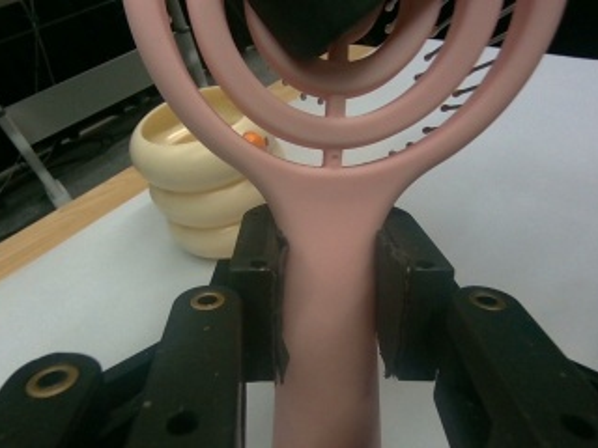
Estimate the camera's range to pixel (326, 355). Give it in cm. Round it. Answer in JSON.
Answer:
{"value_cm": 9}
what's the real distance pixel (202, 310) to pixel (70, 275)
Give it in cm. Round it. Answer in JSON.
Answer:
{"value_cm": 31}
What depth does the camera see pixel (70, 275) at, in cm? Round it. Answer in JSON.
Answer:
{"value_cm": 32}
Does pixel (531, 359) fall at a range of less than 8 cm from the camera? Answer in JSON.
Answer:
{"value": true}
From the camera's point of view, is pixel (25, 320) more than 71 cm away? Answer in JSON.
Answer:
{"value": false}
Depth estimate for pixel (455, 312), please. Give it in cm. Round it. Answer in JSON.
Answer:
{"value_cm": 7}
